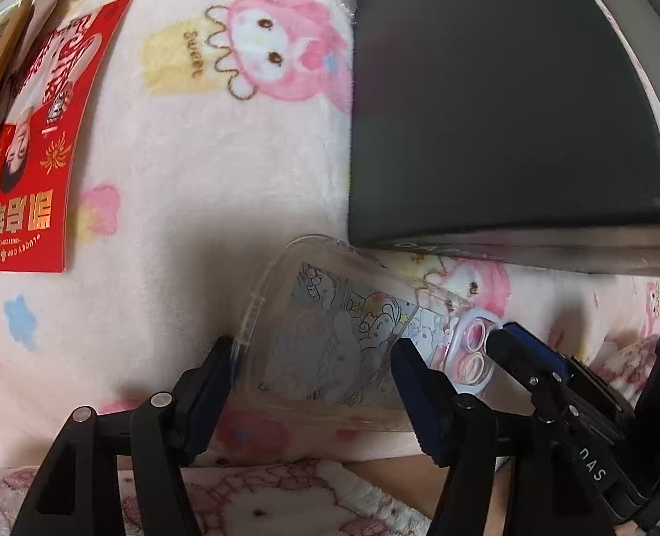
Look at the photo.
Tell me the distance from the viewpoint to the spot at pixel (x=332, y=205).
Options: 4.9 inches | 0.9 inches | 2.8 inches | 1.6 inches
4.9 inches
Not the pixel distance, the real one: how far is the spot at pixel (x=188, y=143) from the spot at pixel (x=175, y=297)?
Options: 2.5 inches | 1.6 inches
2.5 inches
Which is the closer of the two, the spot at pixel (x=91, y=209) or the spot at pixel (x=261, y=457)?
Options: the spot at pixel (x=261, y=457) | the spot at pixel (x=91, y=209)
the spot at pixel (x=91, y=209)
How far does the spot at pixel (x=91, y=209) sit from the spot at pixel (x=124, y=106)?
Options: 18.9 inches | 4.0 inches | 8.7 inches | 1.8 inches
1.8 inches
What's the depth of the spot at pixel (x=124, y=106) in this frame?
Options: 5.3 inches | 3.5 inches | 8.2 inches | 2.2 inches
3.5 inches
